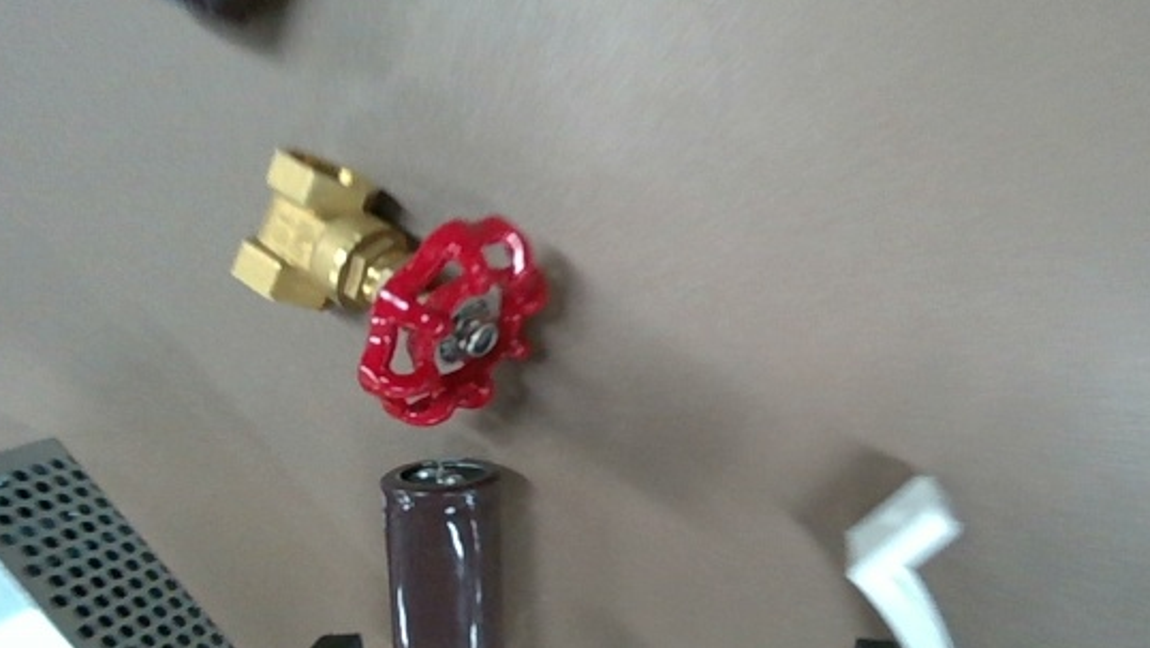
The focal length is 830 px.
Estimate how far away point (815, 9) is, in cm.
19.4
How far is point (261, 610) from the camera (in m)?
0.243
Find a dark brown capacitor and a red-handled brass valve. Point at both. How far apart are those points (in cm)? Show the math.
Dark brown capacitor: at (447, 589), depth ≈ 20.9 cm
Red-handled brass valve: at (456, 324), depth ≈ 18.2 cm
Offset across the image ≈ 6.6 cm
Depth offset = 20.9 − 18.2 = 2.7 cm
Straight-line distance = √(offset across the image² + depth offset²) = √(6.6² + 2.7²) = 7.1 cm
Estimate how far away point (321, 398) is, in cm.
22.9
